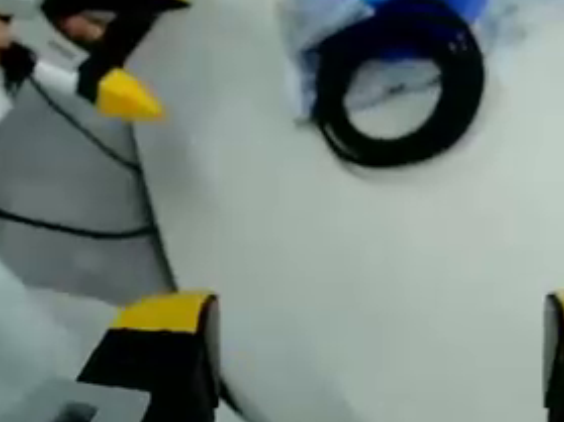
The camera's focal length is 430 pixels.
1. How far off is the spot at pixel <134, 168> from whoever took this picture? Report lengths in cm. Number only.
45.6
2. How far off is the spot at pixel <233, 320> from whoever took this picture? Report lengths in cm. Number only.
27.4
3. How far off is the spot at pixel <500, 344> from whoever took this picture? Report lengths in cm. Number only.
16.0
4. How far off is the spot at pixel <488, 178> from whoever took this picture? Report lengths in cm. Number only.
19.0
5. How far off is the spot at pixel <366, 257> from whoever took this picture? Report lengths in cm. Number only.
22.3
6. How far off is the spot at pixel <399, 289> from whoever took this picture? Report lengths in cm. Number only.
20.3
